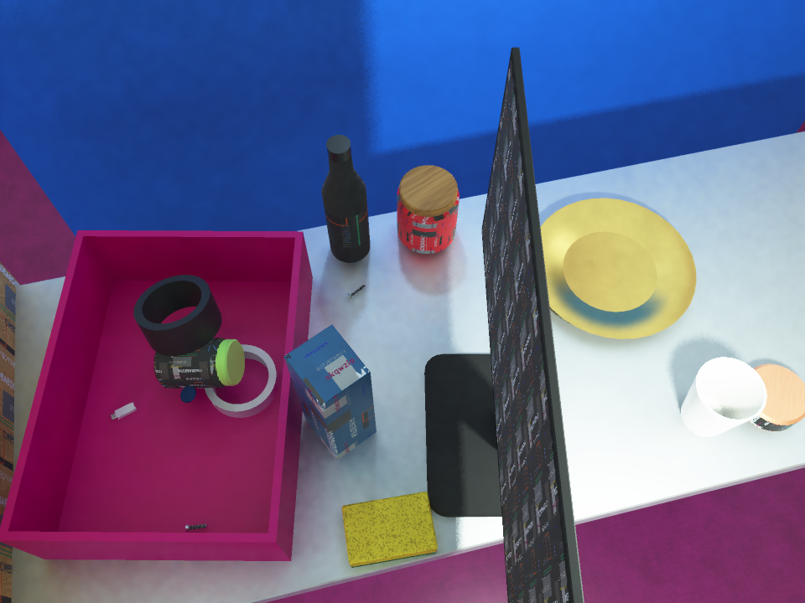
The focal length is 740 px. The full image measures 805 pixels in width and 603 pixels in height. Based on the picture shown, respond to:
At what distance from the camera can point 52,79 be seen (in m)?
1.142

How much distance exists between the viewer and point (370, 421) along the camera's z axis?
36.37 inches

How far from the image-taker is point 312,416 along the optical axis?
2.961 ft

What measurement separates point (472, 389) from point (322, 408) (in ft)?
0.898

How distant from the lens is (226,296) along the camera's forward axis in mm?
1069

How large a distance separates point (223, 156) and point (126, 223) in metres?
0.267

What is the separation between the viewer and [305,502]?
0.930 m

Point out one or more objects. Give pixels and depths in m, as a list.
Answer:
- box (333, 391): 0.786 m

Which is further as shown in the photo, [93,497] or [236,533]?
[93,497]

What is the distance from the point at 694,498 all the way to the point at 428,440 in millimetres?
1045

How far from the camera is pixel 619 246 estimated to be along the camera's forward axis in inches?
43.59

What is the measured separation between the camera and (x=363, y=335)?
104.2cm

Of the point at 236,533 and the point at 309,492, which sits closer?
the point at 236,533

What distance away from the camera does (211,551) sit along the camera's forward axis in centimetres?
84.2

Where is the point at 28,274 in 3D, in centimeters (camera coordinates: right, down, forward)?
(-102.4, -7.5, 202.2)

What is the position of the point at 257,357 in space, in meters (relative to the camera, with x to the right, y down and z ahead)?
(-0.198, 0.076, 1.007)

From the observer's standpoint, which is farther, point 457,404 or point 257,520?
point 457,404

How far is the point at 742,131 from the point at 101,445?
1.513m
